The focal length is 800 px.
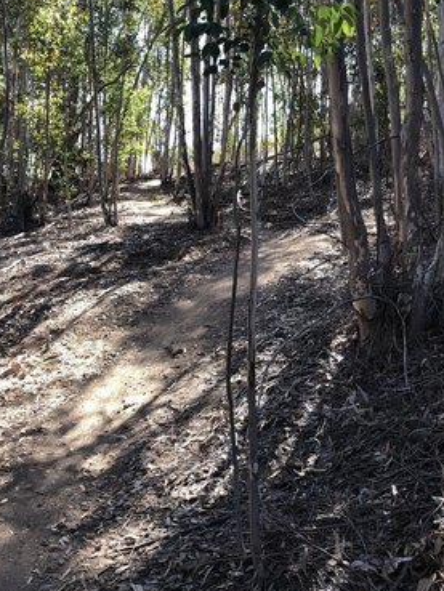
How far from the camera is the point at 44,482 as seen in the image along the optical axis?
15.9 feet

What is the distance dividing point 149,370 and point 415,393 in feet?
8.25

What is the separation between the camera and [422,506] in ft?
11.5

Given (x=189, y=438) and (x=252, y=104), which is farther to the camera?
(x=189, y=438)

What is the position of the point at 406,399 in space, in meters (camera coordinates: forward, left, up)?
(4.33, -0.99, -0.55)

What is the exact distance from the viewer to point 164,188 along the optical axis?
20.2 m

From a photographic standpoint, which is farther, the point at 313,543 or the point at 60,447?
the point at 60,447

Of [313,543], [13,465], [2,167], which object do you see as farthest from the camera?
[2,167]

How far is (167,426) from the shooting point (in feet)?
17.0

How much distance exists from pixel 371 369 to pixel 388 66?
1820mm

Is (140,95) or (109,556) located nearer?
(109,556)

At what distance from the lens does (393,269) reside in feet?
15.6

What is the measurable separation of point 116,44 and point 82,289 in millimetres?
6281

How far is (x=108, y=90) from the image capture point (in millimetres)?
13971

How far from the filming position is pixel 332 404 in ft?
15.1

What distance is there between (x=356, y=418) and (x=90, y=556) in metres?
1.52

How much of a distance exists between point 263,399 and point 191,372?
1.20m

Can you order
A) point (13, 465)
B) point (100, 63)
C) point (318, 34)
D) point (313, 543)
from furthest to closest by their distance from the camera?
point (100, 63), point (13, 465), point (313, 543), point (318, 34)

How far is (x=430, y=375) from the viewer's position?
4.40m

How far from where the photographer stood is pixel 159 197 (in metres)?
18.0

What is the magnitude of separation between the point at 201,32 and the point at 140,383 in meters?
3.77

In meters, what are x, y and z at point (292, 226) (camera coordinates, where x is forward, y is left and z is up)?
(10.23, -0.91, 0.89)

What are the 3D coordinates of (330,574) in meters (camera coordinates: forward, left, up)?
(3.41, -0.45, -1.14)
